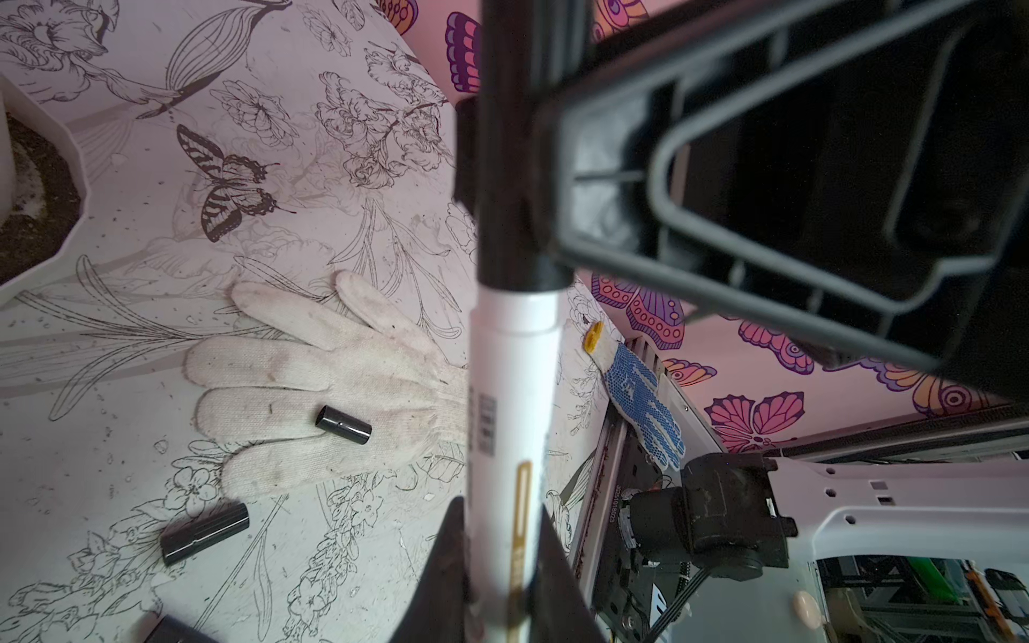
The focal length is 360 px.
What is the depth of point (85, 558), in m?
0.158
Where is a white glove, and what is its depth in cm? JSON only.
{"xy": [377, 371], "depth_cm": 27.9}
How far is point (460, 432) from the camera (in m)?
0.309
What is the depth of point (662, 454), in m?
0.492
